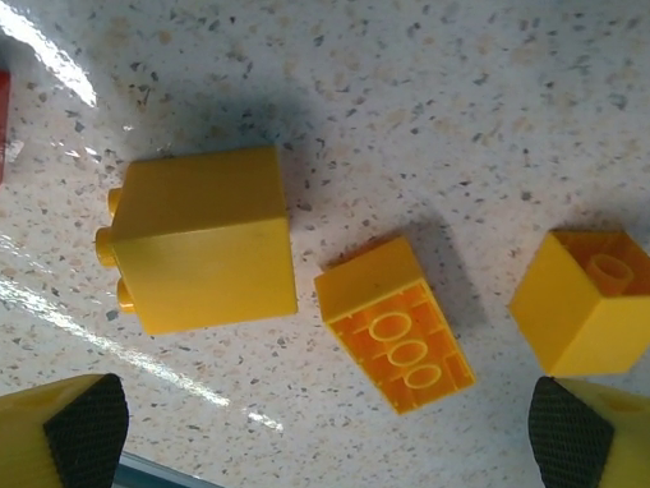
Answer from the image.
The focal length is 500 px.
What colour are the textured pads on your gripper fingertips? Black or very dark grey.
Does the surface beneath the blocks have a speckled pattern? Yes, the surface is covered in small speckles.
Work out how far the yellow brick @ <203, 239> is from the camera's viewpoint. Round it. Around 11 centimetres.
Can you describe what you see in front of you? Three yellow toy building blocks lie on a shiny, pale speckled surface, with part of something red at the left edge. The tips of my gripper show in the two lower corners.
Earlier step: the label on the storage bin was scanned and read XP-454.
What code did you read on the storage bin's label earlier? The storage bin's label read XP-454.
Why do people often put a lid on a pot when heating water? A lid keeps the heat in, so the water boils faster.
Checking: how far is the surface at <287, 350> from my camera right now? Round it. The surface at <287, 350> sits about 19 centimetres away.
